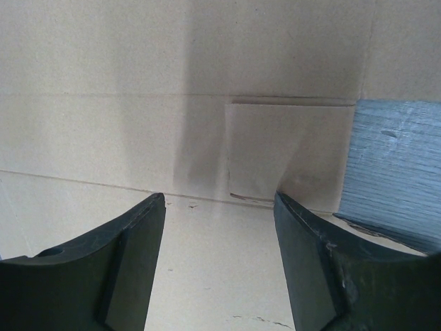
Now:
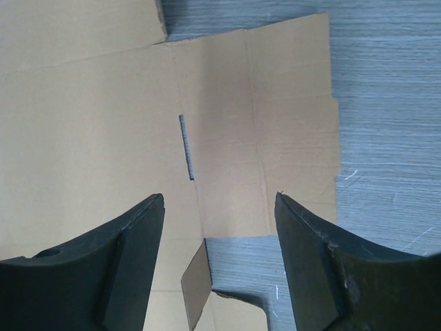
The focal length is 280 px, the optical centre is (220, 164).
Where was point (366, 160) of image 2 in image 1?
out of view
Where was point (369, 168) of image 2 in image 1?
out of view
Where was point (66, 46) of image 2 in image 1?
out of view
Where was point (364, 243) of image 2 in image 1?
on the gripper
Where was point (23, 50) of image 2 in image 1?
out of view
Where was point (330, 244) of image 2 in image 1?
on the gripper
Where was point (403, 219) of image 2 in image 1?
out of view
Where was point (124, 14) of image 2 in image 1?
out of view
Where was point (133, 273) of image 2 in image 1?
on the gripper
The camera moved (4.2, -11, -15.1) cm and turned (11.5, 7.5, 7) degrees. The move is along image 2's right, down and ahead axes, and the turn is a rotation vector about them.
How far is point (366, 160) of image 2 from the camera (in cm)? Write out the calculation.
Same point in image 1: out of view, so can't triangulate
Estimated depth ≈ 23.0 cm
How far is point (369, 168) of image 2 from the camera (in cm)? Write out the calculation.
Same point in image 1: out of view, so can't triangulate
Estimated depth ≈ 23.1 cm
